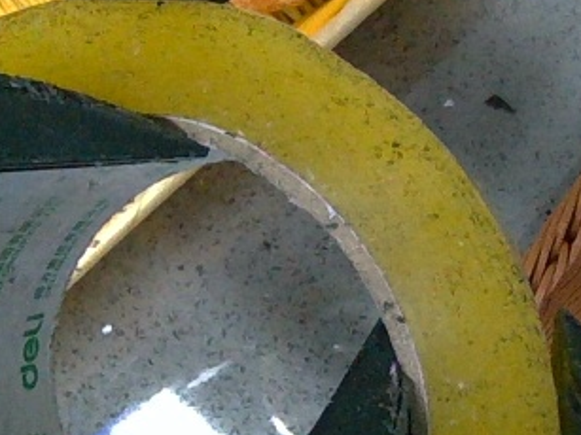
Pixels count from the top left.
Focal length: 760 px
Q: Point (324, 381) or point (413, 313): which one is farther away from the camera?
A: Point (324, 381).
Q: Point (536, 91) or the tape at (352, 174), which one's closer?
A: The tape at (352, 174).
Q: Where along the depth axis is point (447, 381), counting from the camera, in centimeters?
A: 8.3 centimetres.
Q: Tell me which of point (273, 420) and point (195, 36) sits nearer to the lens.
A: Point (195, 36).
